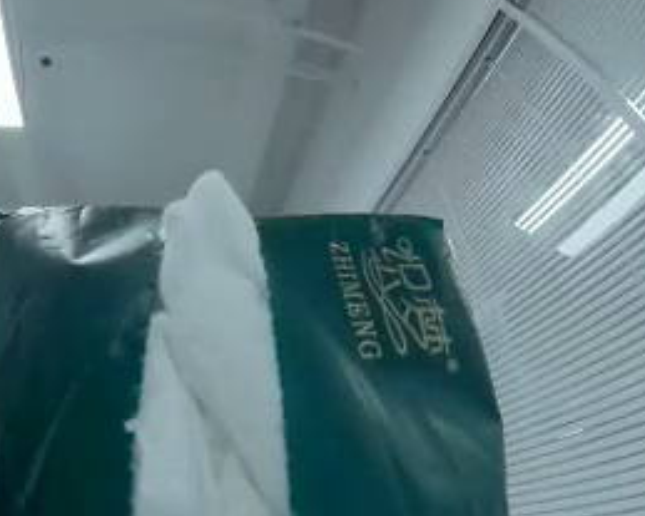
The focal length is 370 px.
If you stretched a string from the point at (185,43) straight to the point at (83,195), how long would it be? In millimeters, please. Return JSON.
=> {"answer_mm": 1348}
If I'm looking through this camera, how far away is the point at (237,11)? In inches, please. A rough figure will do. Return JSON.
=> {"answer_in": 72}
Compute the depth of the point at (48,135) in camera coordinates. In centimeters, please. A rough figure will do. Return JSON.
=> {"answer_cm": 202}
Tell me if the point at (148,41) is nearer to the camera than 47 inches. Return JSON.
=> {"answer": false}
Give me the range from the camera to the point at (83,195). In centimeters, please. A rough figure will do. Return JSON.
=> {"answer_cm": 246}
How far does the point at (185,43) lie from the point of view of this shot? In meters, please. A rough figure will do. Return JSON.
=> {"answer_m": 1.90}
